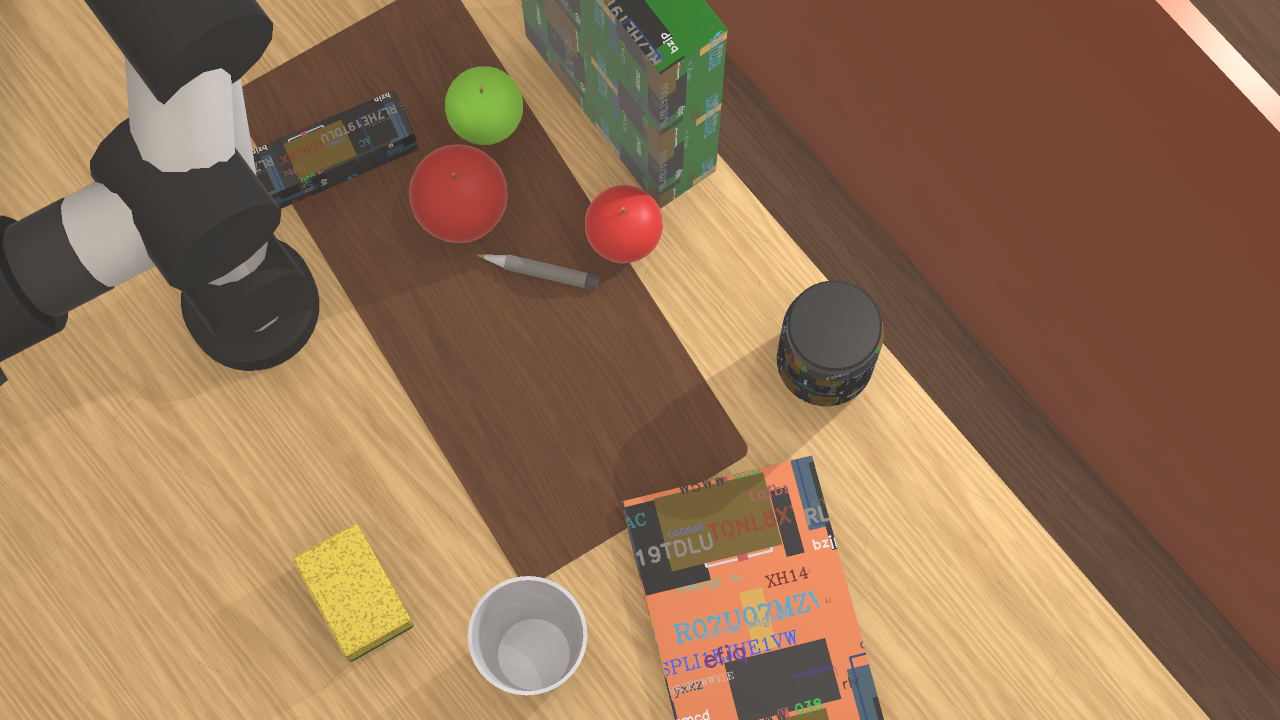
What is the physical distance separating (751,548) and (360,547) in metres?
0.307

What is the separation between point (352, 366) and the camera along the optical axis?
189.8 centimetres

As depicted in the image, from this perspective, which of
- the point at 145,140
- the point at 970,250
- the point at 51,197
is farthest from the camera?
the point at 970,250

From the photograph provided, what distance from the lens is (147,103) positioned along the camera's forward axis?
1.397m

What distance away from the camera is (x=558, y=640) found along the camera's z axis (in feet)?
6.018

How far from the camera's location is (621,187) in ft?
6.183

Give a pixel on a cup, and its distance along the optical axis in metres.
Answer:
[527, 635], 1.835 metres

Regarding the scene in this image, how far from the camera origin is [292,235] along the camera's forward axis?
6.323ft

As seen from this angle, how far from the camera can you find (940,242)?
2.648 m

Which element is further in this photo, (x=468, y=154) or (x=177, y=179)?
(x=468, y=154)

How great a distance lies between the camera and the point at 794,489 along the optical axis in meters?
1.858

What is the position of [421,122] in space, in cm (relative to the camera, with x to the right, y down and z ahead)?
(-18.2, -19.8, 195.2)

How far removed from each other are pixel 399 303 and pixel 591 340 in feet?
0.525

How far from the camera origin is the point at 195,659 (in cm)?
183.5

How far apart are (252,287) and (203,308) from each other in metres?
0.046

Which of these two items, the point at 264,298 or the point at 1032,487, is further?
the point at 1032,487

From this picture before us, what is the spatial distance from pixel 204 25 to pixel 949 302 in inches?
60.98

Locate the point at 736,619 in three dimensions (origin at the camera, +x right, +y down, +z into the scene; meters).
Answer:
(0.076, 0.203, 1.831)

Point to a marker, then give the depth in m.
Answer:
(544, 270), 1.904 m
